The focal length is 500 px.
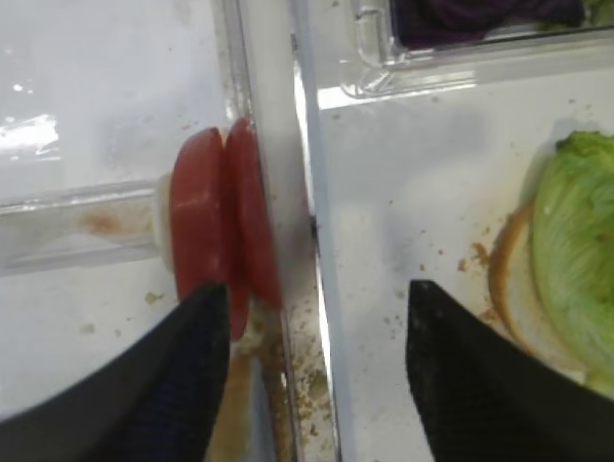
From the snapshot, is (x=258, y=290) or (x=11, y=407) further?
(x=11, y=407)

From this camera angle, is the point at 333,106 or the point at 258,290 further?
the point at 333,106

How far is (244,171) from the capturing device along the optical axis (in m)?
0.182

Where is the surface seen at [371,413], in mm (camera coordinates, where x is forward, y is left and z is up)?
(258, -32, -91)

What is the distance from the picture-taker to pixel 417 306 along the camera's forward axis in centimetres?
10.9

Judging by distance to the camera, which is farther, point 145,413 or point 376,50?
point 376,50

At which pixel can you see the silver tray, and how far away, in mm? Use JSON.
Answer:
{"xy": [304, 215], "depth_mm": 247}

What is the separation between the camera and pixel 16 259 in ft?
0.809

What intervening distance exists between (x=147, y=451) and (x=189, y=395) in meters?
0.022

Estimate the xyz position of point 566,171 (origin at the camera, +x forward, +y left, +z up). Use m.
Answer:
(0.224, -0.116, 0.026)

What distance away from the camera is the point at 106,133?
0.241 m

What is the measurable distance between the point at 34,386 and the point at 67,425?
0.726ft

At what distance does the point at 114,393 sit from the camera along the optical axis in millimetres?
74

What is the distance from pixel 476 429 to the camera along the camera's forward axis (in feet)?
0.257

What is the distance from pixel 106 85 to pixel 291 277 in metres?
0.128

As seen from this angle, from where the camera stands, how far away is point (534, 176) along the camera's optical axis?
0.246m

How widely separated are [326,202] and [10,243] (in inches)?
6.01

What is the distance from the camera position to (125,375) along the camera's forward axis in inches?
3.12
